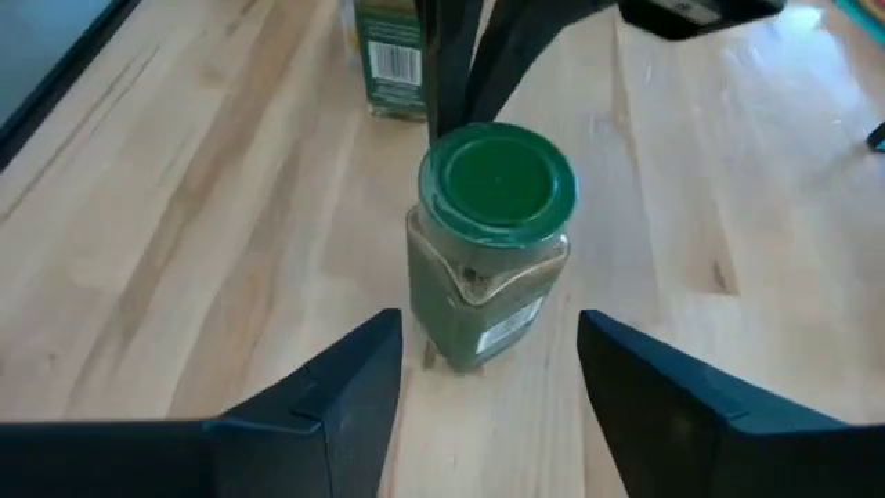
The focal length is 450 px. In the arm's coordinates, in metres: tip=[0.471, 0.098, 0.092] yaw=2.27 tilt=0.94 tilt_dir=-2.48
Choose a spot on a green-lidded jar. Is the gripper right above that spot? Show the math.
Green-lidded jar: at (494, 249)
Spot straight below the gripper: (463, 421)
Gap right in the image: about 0.000 m
Gap up in the image: about 0.019 m
Image right, in the arm's axes = (cos(yaw), sin(yaw)) = (cos(2.27), sin(2.27)) = (-0.644, 0.765)
Image up, in the arm's axes = (-sin(yaw), cos(yaw)) = (-0.765, -0.644)
Move = gap right * image right + gap up * image up = 0.000 * (-0.644, 0.765) + 0.019 * (-0.765, -0.644) = (-0.015, -0.012) m
New position = tip + move = (0.471, 0.098) + (-0.015, -0.012) = (0.456, 0.086) m
Length of the move = sqrt((-0.015)^2 + (-0.012)^2) = 0.019 m
Lined up (within 0.02 m)? 0.019 < 0.02, so yes
